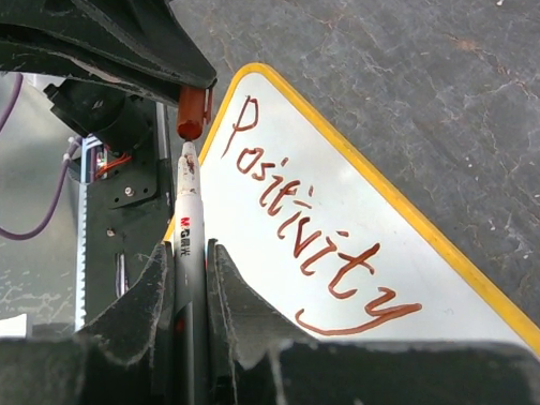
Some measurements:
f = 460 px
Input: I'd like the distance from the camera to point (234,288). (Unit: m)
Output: Roughly 0.103 metres from the viewpoint.
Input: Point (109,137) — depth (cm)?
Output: That's 52.3 centimetres.
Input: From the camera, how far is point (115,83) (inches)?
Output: The depth is 6.9 inches.
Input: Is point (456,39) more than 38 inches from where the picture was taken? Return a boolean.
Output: False
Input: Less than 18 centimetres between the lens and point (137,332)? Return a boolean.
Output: True
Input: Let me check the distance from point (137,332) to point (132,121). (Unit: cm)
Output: That's roughly 48.9 centimetres.
